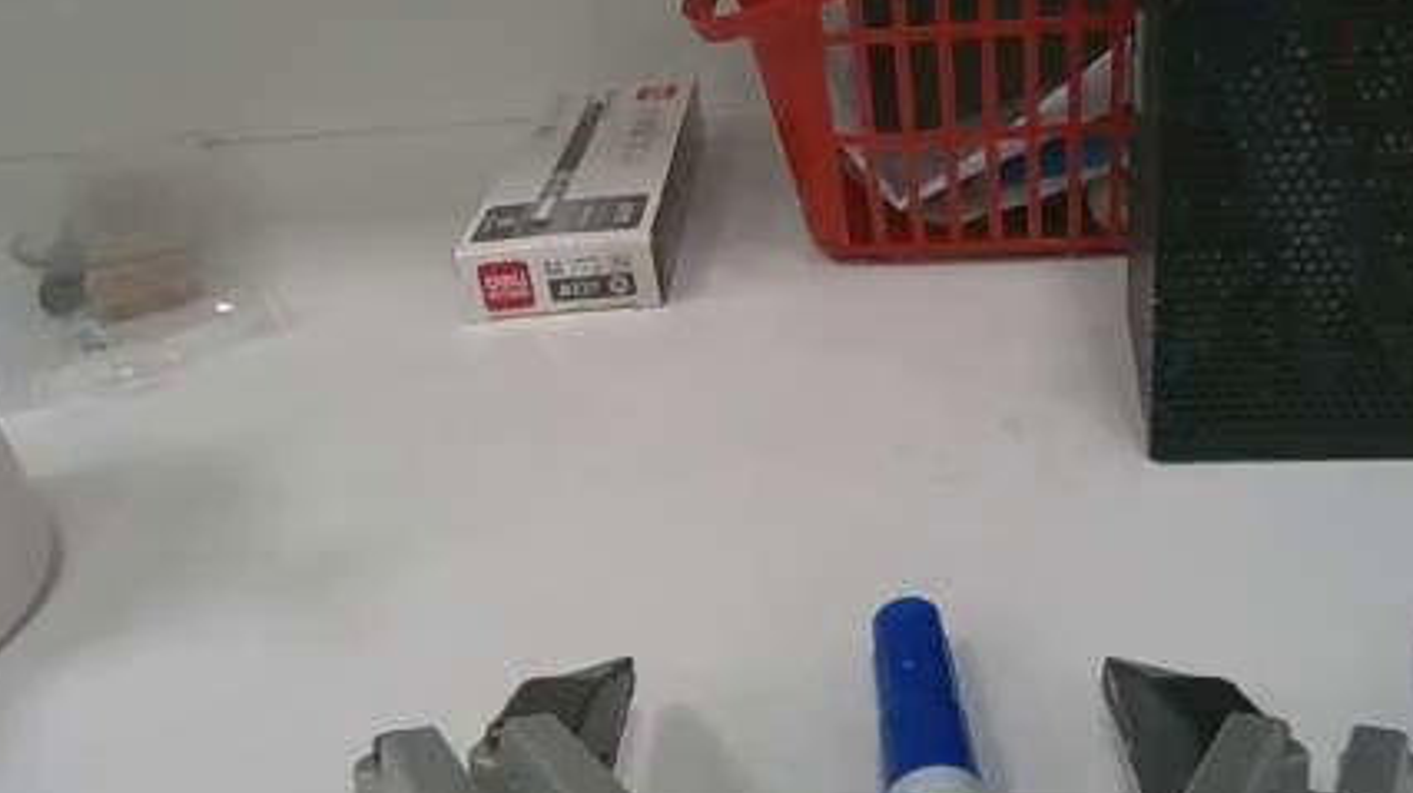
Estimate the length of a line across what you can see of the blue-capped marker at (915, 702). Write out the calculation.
Physical span ~ 1.3 cm
Edges: (878, 706), (964, 699)
Span in pixels = sqrt((964 - 878)**2 + (706 - 699)**2) = 86 px
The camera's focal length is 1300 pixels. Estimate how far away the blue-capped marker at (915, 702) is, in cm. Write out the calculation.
Distance from the camera = focal length * physical span / span in pixels = 1300 * 1.3 / 86 = 19.7 cm
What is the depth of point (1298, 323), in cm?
25.9
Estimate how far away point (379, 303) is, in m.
0.394
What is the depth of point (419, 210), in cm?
45.8
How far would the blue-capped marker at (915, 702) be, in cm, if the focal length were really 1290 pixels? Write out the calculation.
Distance from the camera = focal length * physical span / span in pixels = 1290 * 1.3 / 86 = 19.5 cm
